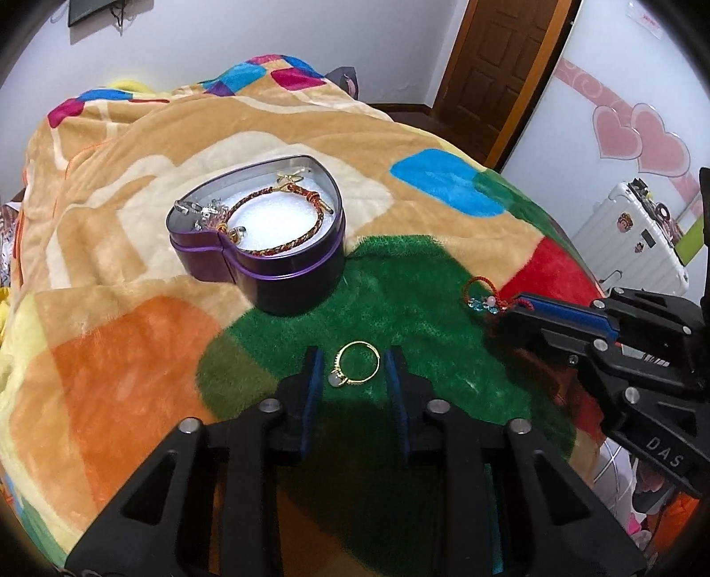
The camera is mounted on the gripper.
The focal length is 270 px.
Ranking pixel [410, 511] and pixel [276, 372] by depth, the farther comes out as pixel [276, 372].
In this image, the depth of the patchwork fleece blanket at [133, 377] is roughly 3.4 inches.
The estimated depth of pixel [443, 422] from the camera is 2.8 inches.
As the crow flies, the open purple heart-shaped tin at [289, 284] to pixel [276, 372] is 1.5 inches.
From the lens, the open purple heart-shaped tin at [289, 284] is about 4.5 inches away.
Of the two, pixel [427, 277] and pixel [326, 241], the one nearest the camera is pixel [326, 241].
In this image, the depth of pixel [533, 338] is roughly 4.0 inches.
